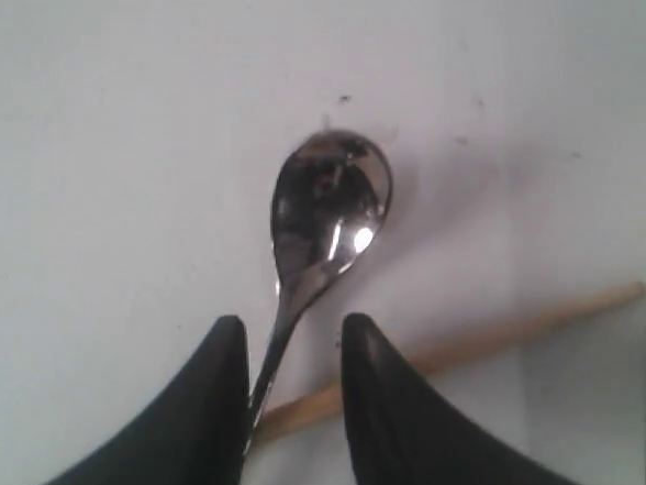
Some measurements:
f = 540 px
Q1. Moving forward 50 mm along where it's aimed, does the hand stay short of the thin wooden chopstick at x=491, y=333?
A1. nope

Q2. The thin wooden chopstick at x=491, y=333 — left of the gripper or not?
A2. nope

